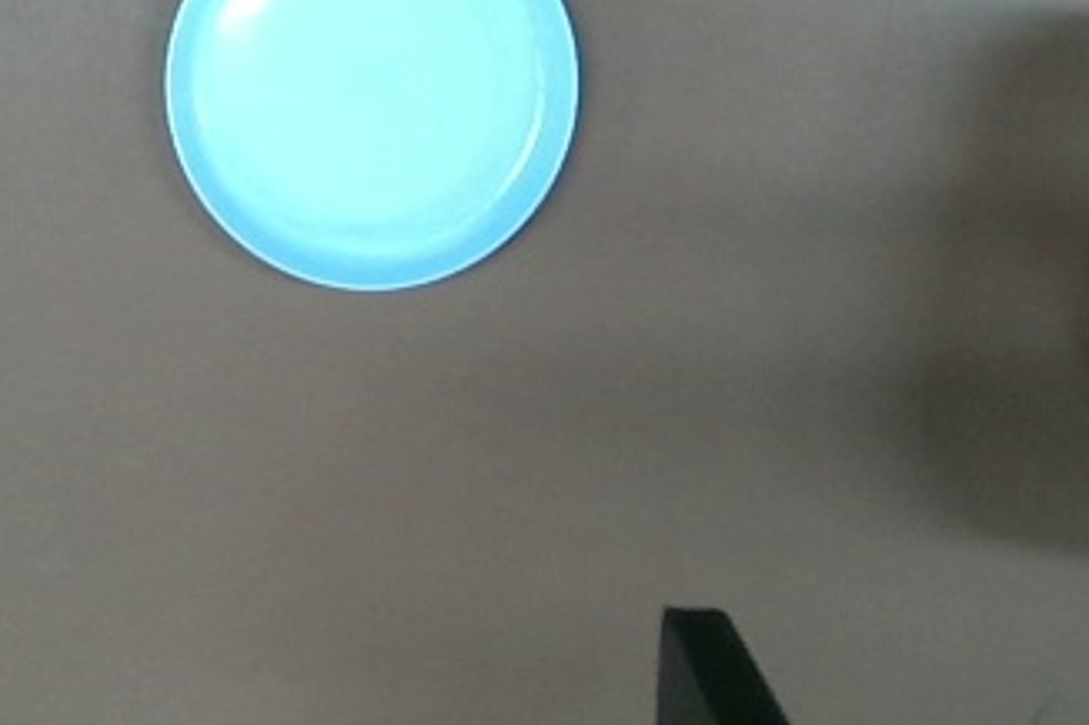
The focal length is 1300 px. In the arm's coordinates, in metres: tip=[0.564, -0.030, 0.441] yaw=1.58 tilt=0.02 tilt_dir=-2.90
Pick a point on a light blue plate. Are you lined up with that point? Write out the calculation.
Light blue plate: at (372, 81)
Where the gripper would land: (342, 261)
Gap right in the image ≈ 0.015 m
Gap up in the image ≈ 0.082 m
Image right, in the arm's axes = (cos(yaw), sin(yaw)) = (cos(1.58), sin(1.58)) = (-0.009, 1.000)
Image up, in the arm's axes = (-sin(yaw), cos(yaw)) = (-1.000, -0.009)
Move = gap right * image right + gap up * image up = 0.015 * (-0.009, 1.000) + 0.082 * (-1.000, -0.009) = (-0.082, 0.014) m
New position = tip + move = (0.564, -0.030) + (-0.082, 0.014) = (0.482, -0.016) m
Distance to move = sqrt((-0.082)^2 + 0.014^2) = 0.083 m
Lined up (within 0.02 m)? 0.083 >= 0.02, so no
